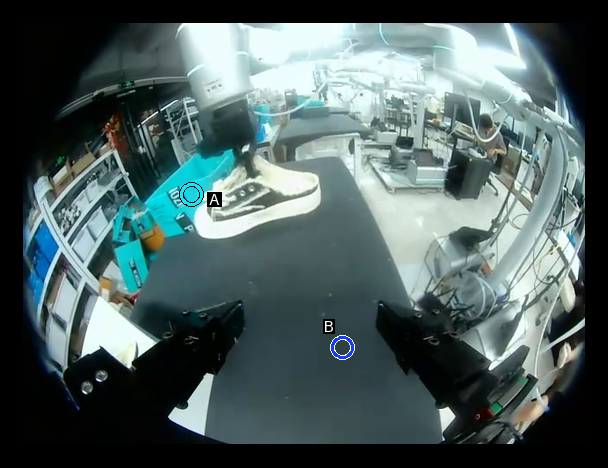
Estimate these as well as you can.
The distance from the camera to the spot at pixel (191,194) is 422 mm.
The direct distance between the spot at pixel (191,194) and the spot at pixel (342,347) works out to 503 mm.
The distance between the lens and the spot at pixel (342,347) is 244 mm.
